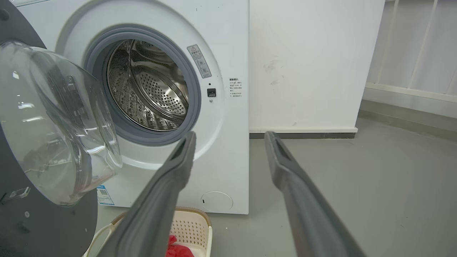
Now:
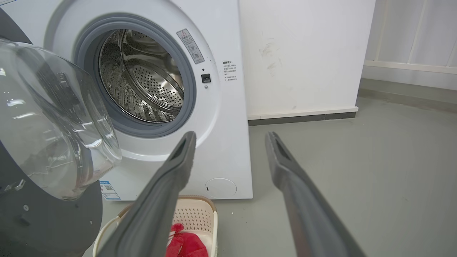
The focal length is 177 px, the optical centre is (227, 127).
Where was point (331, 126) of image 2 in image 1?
[330, 145]
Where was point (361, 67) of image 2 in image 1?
[362, 89]
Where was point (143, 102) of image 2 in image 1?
[146, 109]
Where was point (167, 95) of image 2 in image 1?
[170, 102]
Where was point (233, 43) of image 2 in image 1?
[241, 61]
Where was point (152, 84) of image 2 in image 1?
[156, 91]
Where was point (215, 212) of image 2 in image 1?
[210, 227]
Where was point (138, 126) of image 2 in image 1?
[140, 133]
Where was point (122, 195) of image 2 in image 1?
[116, 202]
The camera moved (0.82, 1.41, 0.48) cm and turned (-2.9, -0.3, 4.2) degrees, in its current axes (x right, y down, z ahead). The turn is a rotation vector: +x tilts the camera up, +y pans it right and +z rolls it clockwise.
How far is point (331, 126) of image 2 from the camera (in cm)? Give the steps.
Match in image 1: (330, 145)
Lens distortion: small
Corrected for the turn = (330, 145) rotated by (2.9, 0.3, -4.2) degrees = (332, 128)
Parallax in y = 128 - 126 = 2 px, too small to triangulate
Depth by eye ≈ 105.5 cm
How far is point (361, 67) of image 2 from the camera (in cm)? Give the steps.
Match in image 1: (362, 89)
Lens distortion: small
Corrected for the turn = (362, 89) rotated by (2.9, 0.3, -4.2) degrees = (362, 69)
Parallax in y = 69 - 67 = 2 px, too small to triangulate
Depth by eye ≈ 93.2 cm
